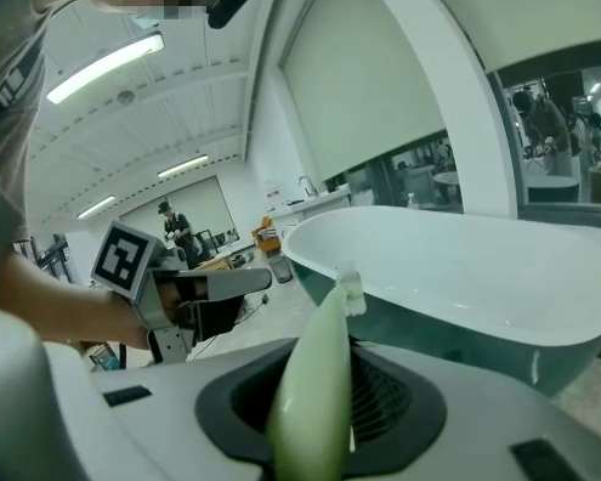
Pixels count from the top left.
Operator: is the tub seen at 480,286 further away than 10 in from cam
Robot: yep
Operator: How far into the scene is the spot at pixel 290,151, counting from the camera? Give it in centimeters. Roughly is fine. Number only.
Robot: 207
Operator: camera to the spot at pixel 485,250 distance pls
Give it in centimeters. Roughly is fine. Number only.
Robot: 51
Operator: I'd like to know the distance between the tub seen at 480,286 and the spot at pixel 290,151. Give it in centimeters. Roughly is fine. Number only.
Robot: 216
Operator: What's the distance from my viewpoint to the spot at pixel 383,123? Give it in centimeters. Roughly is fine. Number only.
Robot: 97
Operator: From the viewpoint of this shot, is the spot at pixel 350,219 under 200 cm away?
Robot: yep
